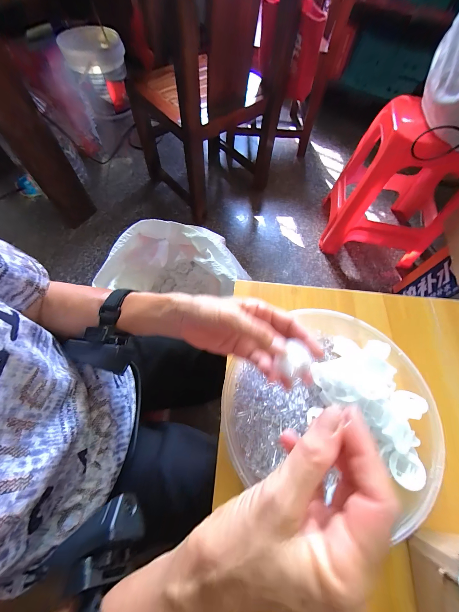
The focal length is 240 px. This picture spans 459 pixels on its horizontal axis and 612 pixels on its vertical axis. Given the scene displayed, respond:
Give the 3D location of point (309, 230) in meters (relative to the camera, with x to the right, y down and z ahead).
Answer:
(0.368, -0.346, 1.119)

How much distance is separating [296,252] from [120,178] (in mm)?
967

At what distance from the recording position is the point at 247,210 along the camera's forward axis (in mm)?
1173

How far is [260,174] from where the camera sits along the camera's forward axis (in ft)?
3.95

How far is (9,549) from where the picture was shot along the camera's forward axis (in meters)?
0.19

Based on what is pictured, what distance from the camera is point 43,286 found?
0.923 ft

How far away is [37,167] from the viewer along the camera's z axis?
0.82 m

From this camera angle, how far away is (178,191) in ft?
3.74

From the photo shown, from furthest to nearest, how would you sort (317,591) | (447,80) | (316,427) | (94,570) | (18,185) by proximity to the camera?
(18,185), (447,80), (94,570), (316,427), (317,591)

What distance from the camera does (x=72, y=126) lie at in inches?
46.31

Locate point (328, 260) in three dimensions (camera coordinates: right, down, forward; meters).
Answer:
(0.434, -0.199, 1.066)

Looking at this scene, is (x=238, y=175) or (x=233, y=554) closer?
(x=233, y=554)

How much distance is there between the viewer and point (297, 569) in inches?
4.48

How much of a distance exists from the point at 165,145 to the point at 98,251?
0.71m

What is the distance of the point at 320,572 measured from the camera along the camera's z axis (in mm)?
112

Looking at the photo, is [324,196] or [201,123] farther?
[324,196]

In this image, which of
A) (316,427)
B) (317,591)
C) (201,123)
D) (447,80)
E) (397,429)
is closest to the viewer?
(317,591)

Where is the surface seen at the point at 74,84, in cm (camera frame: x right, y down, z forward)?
(-80.9, -115.7, 127.3)

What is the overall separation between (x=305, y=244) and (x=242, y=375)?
0.92 metres

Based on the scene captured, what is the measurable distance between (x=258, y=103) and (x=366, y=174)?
1.436ft

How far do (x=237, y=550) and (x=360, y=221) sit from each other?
101.4cm

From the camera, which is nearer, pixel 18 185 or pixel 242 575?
pixel 242 575

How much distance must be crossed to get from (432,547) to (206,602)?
0.23 m
